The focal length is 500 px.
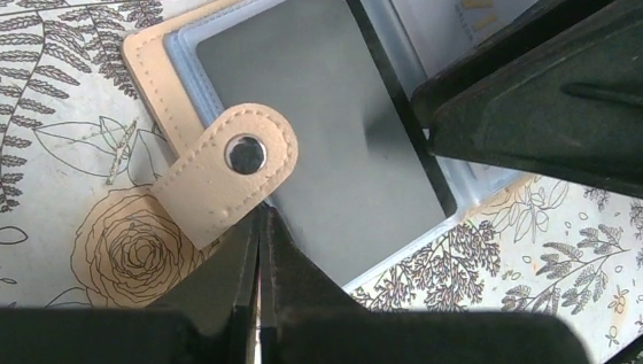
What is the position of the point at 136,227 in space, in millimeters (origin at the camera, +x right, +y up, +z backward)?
(-52, -13, -135)

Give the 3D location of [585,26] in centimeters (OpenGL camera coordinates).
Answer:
(6.5, 3.9, -12.8)

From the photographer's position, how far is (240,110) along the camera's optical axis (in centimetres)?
12.0

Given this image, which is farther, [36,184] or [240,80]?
[240,80]

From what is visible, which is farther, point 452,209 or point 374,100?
point 452,209

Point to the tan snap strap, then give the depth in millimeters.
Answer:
(227,172), 123 millimeters

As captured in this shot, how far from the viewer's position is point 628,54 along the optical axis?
0.13 metres

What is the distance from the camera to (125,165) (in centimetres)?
13.4

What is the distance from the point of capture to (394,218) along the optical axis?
175mm

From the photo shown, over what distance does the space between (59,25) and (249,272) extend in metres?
0.09

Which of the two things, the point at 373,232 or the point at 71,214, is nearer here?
the point at 71,214

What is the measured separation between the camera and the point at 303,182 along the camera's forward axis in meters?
0.16

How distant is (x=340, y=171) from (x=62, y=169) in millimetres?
84

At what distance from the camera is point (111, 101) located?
13.3 centimetres

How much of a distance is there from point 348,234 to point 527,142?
0.06 metres

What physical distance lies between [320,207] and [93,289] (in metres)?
0.07

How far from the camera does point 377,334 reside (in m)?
0.03

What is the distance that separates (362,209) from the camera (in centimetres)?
16.8
